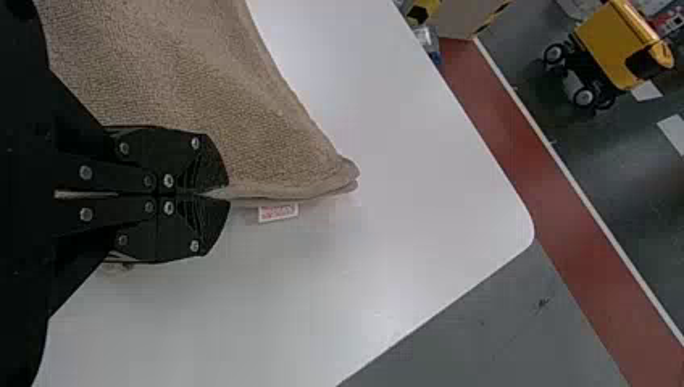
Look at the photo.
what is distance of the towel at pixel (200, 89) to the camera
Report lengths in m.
0.229
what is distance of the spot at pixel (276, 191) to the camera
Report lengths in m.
0.225
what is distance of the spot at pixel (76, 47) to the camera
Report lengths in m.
0.203
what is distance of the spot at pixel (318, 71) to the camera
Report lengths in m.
0.323
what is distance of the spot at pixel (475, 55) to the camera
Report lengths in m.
2.742
